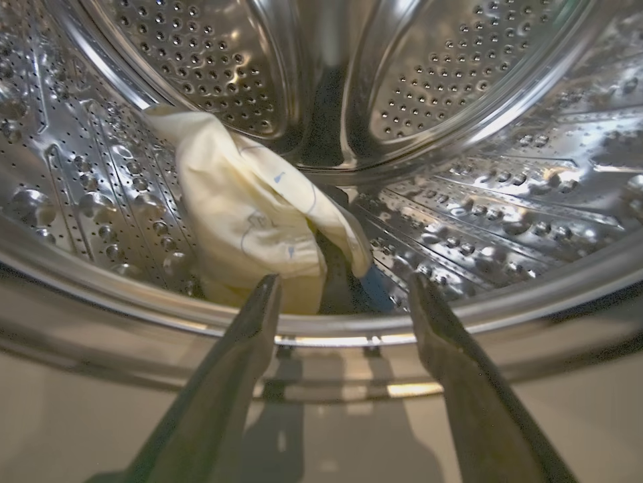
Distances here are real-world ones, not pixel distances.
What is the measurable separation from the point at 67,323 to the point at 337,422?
4.81 inches

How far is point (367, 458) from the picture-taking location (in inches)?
5.62

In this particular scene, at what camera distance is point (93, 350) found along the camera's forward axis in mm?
141

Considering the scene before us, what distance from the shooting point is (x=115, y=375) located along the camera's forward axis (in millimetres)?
140

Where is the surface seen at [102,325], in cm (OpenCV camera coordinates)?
(-9.3, 3.6, 14.6)

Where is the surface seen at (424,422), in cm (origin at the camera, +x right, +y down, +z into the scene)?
(4.7, 8.3, 14.7)

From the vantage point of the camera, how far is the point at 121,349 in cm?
14.6

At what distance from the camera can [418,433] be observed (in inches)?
5.72

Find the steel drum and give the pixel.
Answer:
(522, 188)

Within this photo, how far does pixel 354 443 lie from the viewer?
147 mm

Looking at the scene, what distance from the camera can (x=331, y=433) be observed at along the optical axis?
0.149 m

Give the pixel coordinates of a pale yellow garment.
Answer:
[241, 208]

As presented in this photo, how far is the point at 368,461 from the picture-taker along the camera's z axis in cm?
14.2
